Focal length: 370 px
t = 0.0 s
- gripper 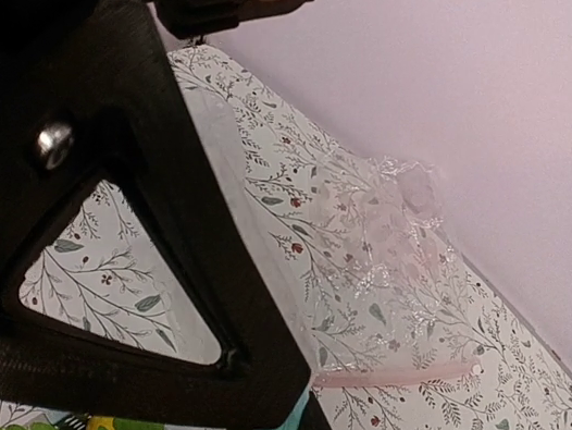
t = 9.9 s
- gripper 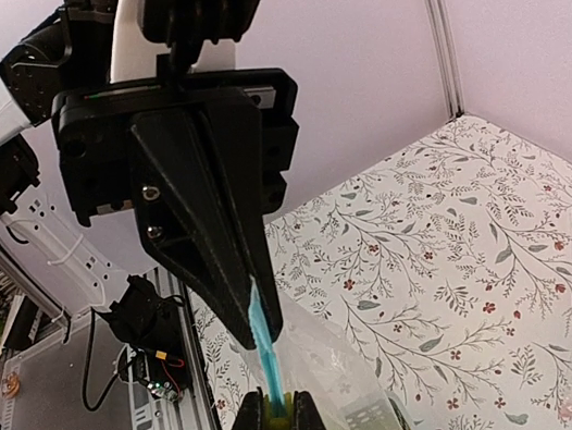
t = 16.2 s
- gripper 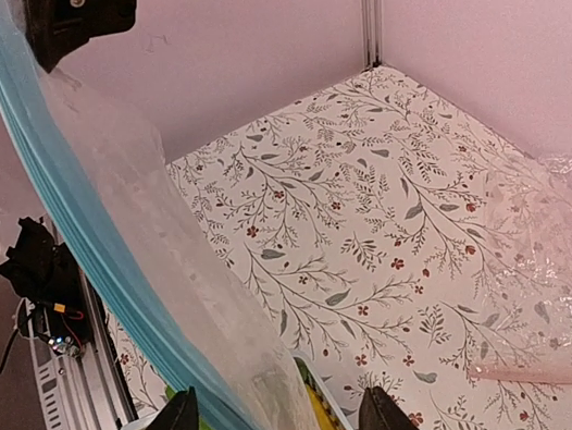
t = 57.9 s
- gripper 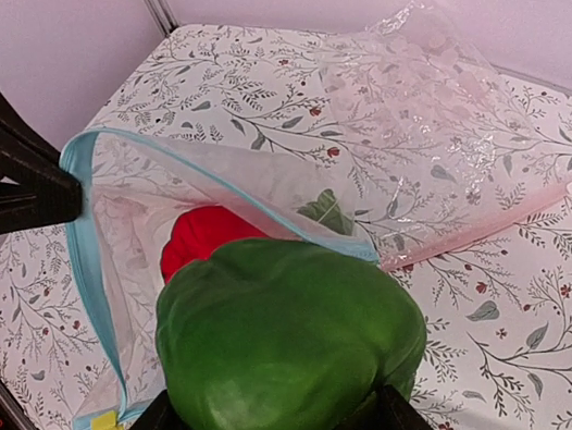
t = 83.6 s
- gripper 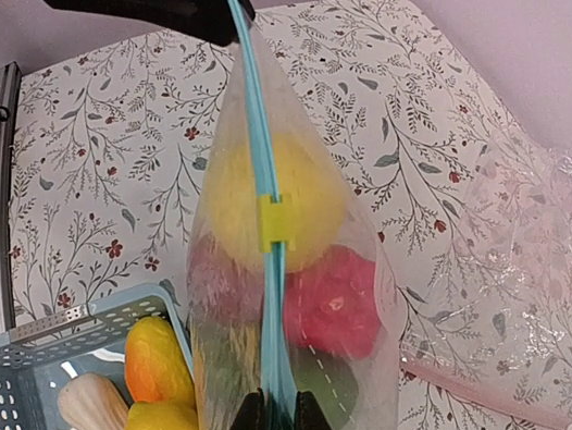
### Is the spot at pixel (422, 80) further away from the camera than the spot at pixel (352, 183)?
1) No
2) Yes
2

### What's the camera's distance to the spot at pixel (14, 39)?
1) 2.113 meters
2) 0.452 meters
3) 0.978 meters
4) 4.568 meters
2

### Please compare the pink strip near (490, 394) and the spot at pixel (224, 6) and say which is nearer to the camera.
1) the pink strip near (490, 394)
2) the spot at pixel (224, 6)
2

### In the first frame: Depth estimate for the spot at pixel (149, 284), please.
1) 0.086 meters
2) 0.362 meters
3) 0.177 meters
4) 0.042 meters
2

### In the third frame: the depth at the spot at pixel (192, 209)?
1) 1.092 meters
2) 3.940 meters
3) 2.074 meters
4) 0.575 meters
4

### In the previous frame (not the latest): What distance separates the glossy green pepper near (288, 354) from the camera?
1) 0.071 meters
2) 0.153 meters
1

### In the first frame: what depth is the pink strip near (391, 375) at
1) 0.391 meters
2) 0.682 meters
1

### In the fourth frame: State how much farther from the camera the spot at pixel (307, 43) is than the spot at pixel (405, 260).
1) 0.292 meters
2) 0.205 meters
2

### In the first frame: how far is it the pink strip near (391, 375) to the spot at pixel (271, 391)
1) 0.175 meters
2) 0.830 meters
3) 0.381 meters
3

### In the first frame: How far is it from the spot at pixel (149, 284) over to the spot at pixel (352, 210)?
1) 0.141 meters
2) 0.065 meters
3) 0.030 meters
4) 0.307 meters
4

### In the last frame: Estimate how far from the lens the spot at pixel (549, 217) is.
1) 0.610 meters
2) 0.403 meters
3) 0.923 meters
2

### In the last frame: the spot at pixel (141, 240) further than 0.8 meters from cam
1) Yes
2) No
2

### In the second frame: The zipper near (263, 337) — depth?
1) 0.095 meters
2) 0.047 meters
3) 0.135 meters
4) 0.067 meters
1

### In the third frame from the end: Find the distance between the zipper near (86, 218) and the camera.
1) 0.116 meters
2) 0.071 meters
2

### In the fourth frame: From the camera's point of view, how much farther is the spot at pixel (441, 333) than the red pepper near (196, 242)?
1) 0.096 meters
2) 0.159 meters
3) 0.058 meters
1

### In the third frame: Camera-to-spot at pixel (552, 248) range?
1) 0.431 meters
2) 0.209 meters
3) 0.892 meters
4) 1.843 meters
1

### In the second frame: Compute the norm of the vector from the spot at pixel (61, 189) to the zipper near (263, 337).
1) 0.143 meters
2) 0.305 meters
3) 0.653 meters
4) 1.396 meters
3

